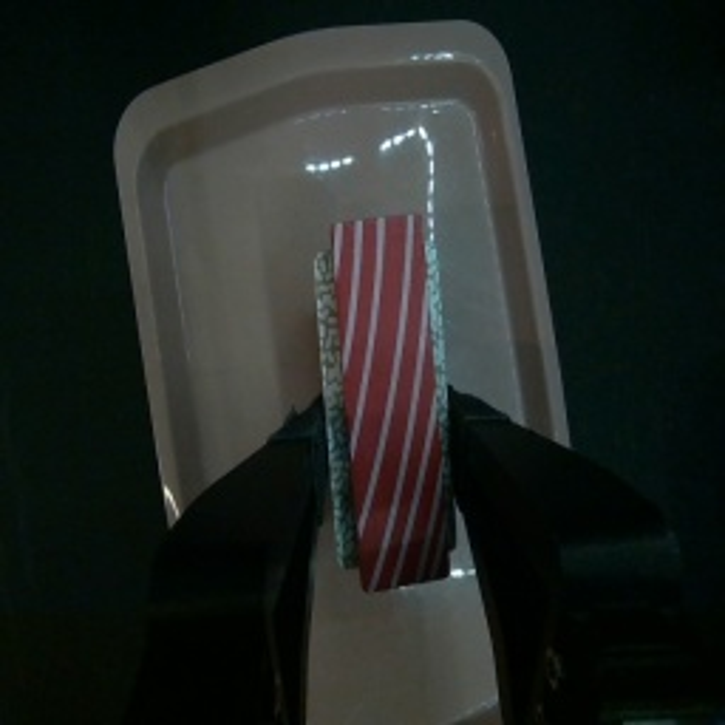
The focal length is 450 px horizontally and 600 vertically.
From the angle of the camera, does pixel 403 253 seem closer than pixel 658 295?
Yes

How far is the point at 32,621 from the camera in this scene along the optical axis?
16.0 centimetres

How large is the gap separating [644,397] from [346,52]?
0.17m

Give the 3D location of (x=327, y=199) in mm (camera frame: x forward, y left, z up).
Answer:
(180, 15, 49)

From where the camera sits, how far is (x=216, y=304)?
17.3 cm

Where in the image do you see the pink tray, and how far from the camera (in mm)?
[199, 256], 173 mm

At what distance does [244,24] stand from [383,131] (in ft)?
0.21

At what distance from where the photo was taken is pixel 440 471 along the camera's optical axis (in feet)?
0.38

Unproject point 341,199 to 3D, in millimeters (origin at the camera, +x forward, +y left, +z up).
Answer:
(181, 10, 49)

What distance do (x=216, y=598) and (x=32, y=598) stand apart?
139 millimetres

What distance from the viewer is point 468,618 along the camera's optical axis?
6.99 inches

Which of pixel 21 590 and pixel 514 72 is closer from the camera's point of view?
pixel 21 590

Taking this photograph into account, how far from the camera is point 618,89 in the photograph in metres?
0.20

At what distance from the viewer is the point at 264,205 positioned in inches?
6.97

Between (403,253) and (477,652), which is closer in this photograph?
(403,253)

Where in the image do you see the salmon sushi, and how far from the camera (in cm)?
(383,312), 11.5 cm

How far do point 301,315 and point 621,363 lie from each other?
138 mm

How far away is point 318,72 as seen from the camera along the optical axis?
17.3 centimetres

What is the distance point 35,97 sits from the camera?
0.17m
